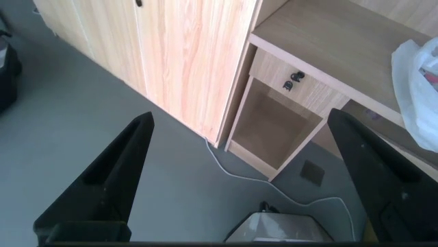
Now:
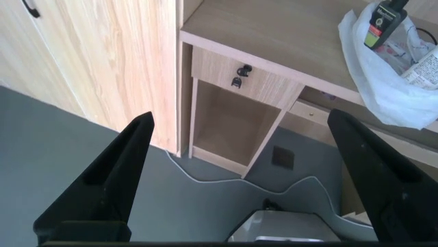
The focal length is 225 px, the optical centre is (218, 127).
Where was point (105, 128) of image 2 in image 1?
[158, 108]
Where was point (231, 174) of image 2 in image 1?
[259, 175]
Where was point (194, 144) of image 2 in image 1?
[232, 138]
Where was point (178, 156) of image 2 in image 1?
[216, 146]
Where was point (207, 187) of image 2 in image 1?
[235, 181]
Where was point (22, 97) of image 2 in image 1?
[100, 69]
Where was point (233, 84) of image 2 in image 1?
[284, 86]
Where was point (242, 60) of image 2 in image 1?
[298, 66]
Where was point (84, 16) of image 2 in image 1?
[176, 10]
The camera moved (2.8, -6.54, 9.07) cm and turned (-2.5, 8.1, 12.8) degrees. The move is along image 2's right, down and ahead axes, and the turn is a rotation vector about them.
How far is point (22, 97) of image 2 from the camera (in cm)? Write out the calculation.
In image 1: (100, 69)
Lens distortion: small
With the camera's turn undone = (100, 69) rotated by (2.5, -8.1, -12.8) degrees = (42, 87)
Disparity in x = 42 - 22 = 20 px
Pixels from centre = 42 - 218 = -176 px
Depth = (focal length · move right - pixels from centre · move ahead) / disparity = (225 · 2.8 - (-176) · 9.07) / 20 = (630 - (-1596.32)) / 20 = 2226.32 / 20 = 111.3 cm
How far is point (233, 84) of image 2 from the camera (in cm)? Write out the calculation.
In image 1: (284, 86)
Lens distortion: small
With the camera's turn undone = (284, 86) rotated by (2.5, -8.1, -12.8) degrees = (240, 67)
Disparity in y = 67 - 84 = -17 px
Pixels from centre = 67 - 127 = -60 px
Depth = (focal length · move down - pixels from centre · move ahead) / disparity = (225 · (-6.54) - (-60) · 9.07) / (-17) = (-1471.5 - (-544.2)) / (-17) = -927.3 / (-17) = 54.5 cm
